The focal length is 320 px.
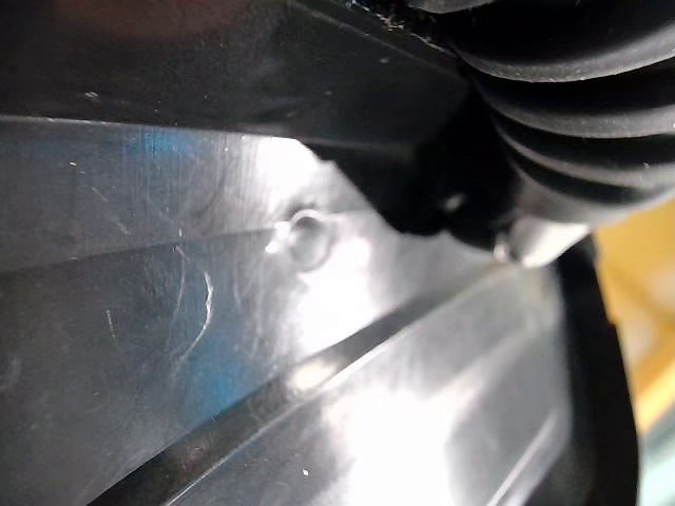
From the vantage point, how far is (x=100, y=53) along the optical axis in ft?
0.12

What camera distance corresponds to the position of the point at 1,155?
37 millimetres

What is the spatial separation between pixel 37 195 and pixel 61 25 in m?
0.02

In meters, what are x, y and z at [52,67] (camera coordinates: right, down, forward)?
(-0.034, -0.023, 0.037)

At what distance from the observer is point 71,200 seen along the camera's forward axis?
1.63 inches

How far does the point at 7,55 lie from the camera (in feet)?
0.11

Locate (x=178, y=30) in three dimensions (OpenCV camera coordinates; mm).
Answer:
(-22, -30, 41)

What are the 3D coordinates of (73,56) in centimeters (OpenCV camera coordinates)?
(-3.2, -2.4, 3.7)

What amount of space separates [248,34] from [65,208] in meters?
0.03

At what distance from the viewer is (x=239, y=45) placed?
4.3cm

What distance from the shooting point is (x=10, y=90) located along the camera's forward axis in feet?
0.12

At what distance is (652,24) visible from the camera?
31mm

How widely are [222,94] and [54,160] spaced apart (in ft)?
0.08

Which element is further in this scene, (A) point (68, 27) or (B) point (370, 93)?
(B) point (370, 93)

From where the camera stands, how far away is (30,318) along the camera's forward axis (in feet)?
0.13

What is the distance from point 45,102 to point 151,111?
0.037ft

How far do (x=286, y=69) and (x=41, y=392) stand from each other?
5.4 centimetres

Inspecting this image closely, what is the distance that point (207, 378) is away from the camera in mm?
60
